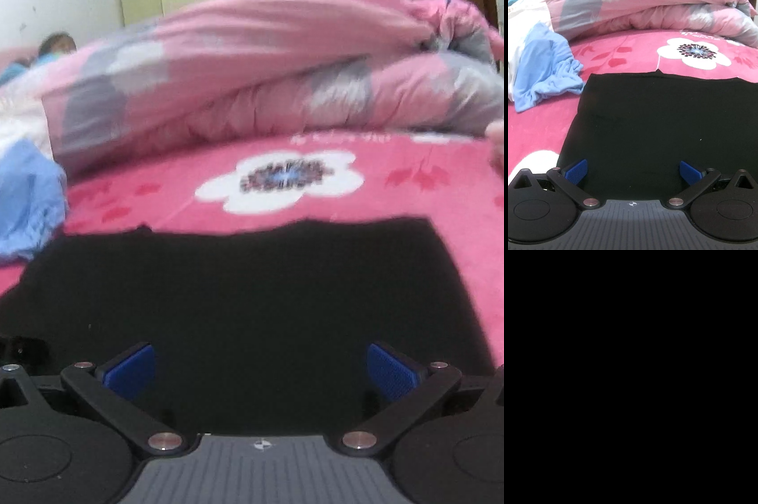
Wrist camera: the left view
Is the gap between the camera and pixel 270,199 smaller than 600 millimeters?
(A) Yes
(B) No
A
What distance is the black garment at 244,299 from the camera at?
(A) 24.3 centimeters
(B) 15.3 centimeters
A
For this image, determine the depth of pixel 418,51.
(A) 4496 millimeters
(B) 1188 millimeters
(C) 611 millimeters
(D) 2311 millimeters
C
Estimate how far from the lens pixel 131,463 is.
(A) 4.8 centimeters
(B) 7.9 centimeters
A
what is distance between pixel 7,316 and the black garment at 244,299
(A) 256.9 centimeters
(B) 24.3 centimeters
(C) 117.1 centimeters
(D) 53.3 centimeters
B
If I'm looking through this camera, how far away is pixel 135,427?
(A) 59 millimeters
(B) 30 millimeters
A
